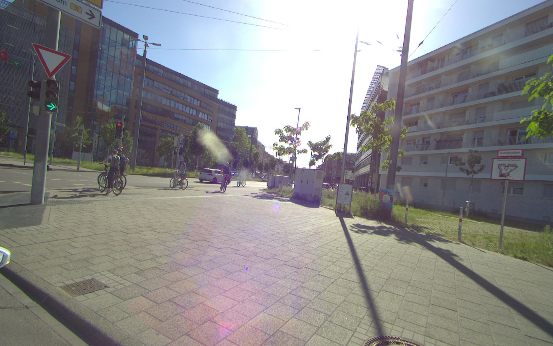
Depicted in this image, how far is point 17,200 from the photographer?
781cm

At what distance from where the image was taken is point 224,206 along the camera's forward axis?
1104cm

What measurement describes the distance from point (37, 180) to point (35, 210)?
28.0 feet

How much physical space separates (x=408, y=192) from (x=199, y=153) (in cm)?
3140

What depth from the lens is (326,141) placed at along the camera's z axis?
31.7 metres

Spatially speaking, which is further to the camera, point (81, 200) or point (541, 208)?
point (541, 208)

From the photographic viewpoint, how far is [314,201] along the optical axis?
16.4 m

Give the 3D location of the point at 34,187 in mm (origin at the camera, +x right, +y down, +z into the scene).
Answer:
(-9650, 249, 11290)

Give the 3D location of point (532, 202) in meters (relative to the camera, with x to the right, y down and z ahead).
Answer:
(25.67, 2.14, 28.61)

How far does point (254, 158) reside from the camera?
58300mm

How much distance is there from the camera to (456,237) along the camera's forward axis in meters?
8.91

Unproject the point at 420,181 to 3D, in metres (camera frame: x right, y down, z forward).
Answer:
(21.07, 0.15, 41.92)

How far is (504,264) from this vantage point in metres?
6.00

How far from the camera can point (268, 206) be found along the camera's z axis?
12.3 m

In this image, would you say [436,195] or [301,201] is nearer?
[301,201]

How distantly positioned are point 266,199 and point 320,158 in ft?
54.7

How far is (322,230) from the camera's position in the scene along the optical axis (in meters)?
7.77

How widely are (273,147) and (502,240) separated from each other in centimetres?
1764

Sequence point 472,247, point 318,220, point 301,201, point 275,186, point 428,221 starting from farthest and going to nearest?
point 275,186 → point 301,201 → point 428,221 → point 318,220 → point 472,247

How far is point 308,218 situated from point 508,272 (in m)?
5.61

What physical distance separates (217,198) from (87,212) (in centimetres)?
678

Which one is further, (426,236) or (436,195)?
(436,195)

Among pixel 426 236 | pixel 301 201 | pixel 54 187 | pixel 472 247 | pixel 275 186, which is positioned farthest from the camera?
pixel 275 186
